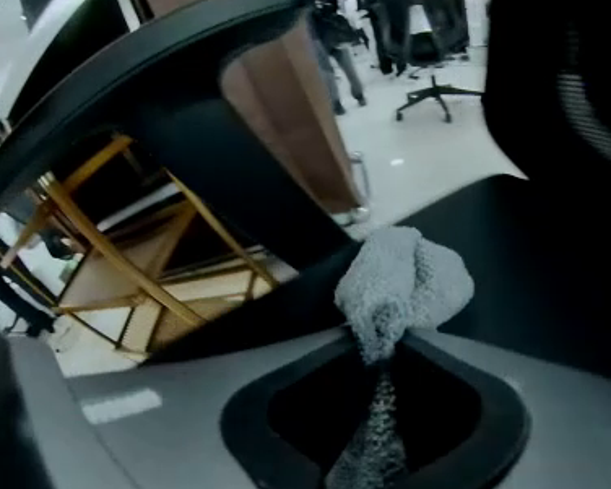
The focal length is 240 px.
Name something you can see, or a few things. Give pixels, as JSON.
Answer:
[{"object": "cloth", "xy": [398, 285]}]

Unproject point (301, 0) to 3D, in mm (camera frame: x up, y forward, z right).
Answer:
(123, 94, -12)

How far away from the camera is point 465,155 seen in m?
0.99

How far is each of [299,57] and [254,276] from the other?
2.046 feet

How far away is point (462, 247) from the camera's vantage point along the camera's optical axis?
149 millimetres

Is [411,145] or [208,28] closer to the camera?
[208,28]

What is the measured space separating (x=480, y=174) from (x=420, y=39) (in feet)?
2.71

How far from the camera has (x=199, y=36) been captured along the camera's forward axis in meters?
0.10

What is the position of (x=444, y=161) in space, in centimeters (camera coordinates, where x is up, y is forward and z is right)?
(41.0, 103.7, 67.8)

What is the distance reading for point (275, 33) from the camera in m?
0.11

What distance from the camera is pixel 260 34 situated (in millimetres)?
107

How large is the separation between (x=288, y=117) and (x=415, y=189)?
0.73 meters

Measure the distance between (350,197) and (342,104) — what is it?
5.935ft

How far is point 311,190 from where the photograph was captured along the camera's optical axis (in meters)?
0.73

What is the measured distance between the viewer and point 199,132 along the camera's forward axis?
14.6 cm

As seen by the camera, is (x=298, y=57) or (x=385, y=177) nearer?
(x=298, y=57)

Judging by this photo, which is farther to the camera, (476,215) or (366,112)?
(366,112)

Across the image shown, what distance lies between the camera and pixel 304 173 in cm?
68.0
